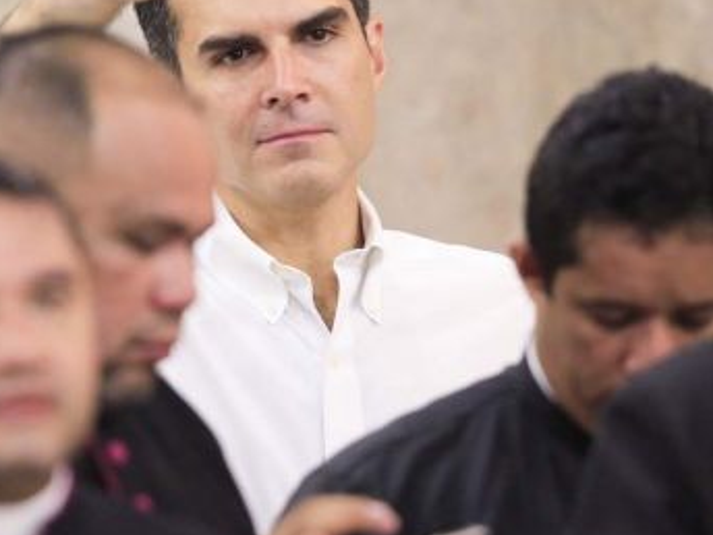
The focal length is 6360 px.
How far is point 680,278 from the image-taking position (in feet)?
21.3

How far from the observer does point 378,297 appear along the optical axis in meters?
8.26

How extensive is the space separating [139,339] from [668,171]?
2.63 feet

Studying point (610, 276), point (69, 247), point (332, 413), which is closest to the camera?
point (69, 247)

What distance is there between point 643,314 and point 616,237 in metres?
0.08

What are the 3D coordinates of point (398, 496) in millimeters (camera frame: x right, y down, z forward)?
(44, 238, 6608)

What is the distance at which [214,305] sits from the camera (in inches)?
320

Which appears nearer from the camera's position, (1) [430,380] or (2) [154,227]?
(2) [154,227]

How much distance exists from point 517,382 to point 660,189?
331 millimetres

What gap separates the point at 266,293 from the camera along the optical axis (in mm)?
8189

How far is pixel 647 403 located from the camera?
592cm

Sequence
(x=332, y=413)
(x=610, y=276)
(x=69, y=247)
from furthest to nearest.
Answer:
1. (x=332, y=413)
2. (x=610, y=276)
3. (x=69, y=247)

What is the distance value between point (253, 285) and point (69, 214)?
8.54 ft

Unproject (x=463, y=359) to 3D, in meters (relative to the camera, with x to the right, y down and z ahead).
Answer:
(0.14, 0.12, 8.18)

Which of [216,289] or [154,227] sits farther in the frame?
[216,289]

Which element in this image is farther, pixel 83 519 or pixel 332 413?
pixel 332 413

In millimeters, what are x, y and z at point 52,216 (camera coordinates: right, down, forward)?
(-262, -44, 5477)

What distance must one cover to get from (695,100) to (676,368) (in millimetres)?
916

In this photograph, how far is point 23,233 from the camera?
5.40 meters

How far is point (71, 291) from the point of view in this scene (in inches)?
213

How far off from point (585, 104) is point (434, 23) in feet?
15.1

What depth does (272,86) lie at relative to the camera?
8118mm

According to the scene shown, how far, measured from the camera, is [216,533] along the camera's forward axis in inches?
249
